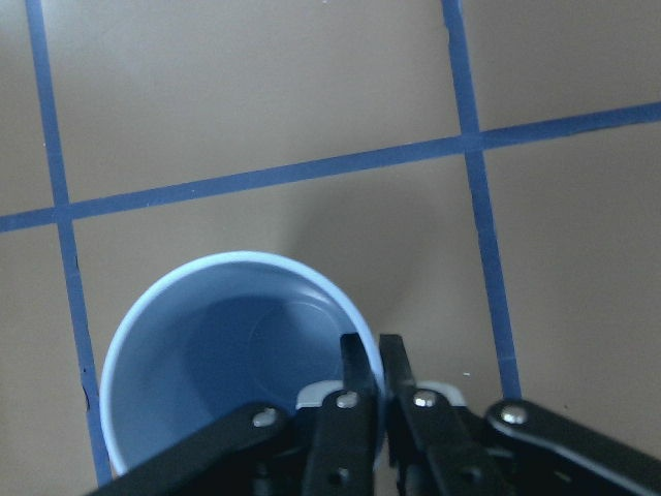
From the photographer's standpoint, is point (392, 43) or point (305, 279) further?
point (392, 43)

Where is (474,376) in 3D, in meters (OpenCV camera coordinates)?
(0.072, 0.064, 0.243)

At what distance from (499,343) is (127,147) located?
22.9 cm

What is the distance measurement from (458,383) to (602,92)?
167mm

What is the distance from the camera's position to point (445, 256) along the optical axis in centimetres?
24.7

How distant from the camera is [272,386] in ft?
0.74

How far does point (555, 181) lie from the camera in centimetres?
24.6

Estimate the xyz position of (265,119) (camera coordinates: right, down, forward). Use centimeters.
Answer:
(-3.7, -7.2, 26.3)

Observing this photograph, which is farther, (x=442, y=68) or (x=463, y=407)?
(x=442, y=68)

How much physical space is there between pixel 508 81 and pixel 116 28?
221mm

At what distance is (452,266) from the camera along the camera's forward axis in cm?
24.7

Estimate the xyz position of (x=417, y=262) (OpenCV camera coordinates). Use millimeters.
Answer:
(44, 7, 248)

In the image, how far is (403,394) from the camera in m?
0.11

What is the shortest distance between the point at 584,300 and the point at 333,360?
5.12 inches

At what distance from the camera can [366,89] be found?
0.26 metres

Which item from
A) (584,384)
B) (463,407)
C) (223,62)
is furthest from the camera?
(223,62)

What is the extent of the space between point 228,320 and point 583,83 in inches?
8.42

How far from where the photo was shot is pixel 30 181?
27.8cm

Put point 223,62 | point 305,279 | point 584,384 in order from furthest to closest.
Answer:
1. point 223,62
2. point 584,384
3. point 305,279

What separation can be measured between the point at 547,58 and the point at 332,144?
0.12m

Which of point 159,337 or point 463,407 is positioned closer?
point 463,407

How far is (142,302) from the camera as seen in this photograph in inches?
6.00

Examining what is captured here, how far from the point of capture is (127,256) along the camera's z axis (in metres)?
0.27
